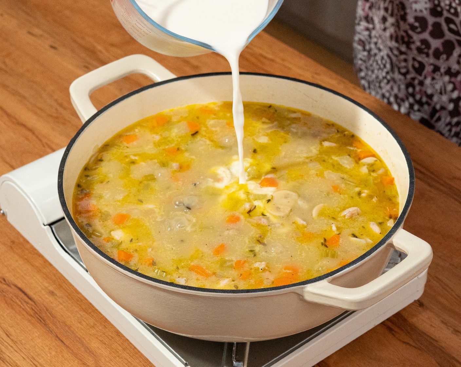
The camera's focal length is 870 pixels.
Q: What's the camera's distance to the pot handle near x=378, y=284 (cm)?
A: 65.7 centimetres
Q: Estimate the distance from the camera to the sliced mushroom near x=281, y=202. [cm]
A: 82.6 centimetres
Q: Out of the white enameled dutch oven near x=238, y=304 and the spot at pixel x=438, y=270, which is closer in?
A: The white enameled dutch oven near x=238, y=304
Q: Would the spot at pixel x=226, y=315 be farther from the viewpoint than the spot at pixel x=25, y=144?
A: Nope
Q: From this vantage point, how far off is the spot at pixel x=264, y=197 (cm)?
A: 83.8 centimetres
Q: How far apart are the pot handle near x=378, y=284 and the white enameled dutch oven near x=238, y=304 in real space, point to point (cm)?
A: 10.8 centimetres
